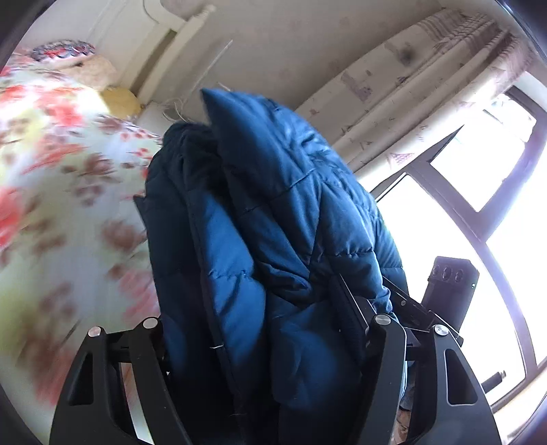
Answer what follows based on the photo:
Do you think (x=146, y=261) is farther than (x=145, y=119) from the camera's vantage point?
No

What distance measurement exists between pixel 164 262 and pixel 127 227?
16.1cm

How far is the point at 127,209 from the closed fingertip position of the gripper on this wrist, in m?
0.205

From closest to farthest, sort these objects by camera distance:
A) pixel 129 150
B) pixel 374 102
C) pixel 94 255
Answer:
pixel 94 255 < pixel 129 150 < pixel 374 102

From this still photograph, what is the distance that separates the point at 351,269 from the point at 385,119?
868 mm

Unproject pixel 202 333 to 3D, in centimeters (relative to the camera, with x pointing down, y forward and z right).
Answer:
(4.6, 8.0, -3.1)

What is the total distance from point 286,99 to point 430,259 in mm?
1184

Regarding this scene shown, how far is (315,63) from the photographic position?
0.968 m

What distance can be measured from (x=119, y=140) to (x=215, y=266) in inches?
13.55

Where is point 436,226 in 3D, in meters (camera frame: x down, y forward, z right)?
(0.004, 0.825, 0.803)

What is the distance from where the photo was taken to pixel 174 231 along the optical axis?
0.092m

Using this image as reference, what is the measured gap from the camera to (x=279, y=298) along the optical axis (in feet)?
0.306

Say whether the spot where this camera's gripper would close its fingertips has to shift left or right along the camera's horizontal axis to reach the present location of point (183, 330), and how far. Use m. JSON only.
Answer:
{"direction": "left", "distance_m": 0.039}

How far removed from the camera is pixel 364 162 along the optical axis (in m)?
0.689

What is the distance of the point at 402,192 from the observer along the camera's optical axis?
1.009 meters

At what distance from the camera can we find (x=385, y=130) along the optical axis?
0.662 m

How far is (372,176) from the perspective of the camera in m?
0.687

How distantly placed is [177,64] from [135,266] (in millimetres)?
1066

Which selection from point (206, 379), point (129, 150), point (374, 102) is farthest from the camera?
point (374, 102)

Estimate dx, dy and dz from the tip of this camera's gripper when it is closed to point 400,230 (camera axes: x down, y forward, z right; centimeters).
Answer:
(-1.3, 84.6, 66.3)

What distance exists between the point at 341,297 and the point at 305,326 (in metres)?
0.022

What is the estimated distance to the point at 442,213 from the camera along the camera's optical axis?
31.97 inches

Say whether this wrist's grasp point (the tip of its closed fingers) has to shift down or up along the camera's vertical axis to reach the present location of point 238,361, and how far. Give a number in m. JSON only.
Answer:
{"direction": "down", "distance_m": 0.021}

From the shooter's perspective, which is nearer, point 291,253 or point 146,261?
point 291,253

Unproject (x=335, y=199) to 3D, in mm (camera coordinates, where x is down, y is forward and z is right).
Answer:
(-13, 101, 30)

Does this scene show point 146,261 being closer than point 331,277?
No

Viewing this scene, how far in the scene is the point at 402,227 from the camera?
0.972m
